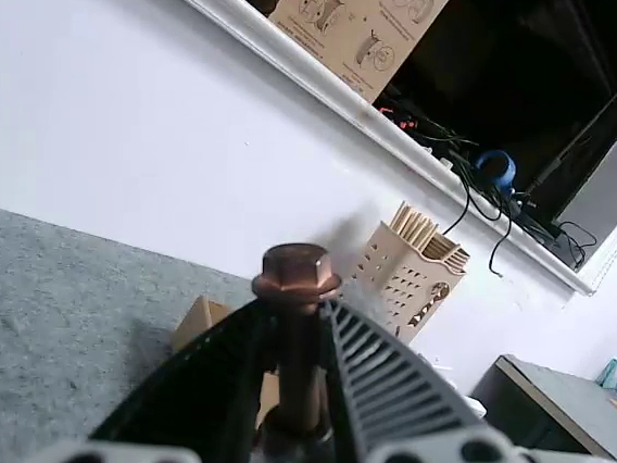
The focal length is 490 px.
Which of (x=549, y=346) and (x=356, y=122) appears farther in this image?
(x=549, y=346)

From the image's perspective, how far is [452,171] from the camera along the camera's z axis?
787 millimetres

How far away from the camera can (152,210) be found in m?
0.532

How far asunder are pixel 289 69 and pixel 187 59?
0.388 feet

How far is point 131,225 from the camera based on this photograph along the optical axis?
0.515 metres

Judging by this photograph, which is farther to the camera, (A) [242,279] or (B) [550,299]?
(B) [550,299]

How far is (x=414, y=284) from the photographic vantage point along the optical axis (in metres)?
0.696

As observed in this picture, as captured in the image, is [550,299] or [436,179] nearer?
[436,179]

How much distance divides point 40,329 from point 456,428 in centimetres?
29.7

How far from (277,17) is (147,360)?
0.366 m

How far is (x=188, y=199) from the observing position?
0.551 meters

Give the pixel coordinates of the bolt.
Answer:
(296, 283)

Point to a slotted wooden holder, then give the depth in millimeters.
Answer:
(406,267), 666 millimeters

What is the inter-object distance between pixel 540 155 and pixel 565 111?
4.59 inches

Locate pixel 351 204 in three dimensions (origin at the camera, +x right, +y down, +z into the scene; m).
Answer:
(0.063, -0.039, 0.719)

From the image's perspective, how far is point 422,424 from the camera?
0.086 metres

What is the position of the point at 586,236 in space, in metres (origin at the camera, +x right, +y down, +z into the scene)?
(0.714, 0.013, 1.258)

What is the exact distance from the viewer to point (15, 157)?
42.5 centimetres

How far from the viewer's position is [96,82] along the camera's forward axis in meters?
0.429
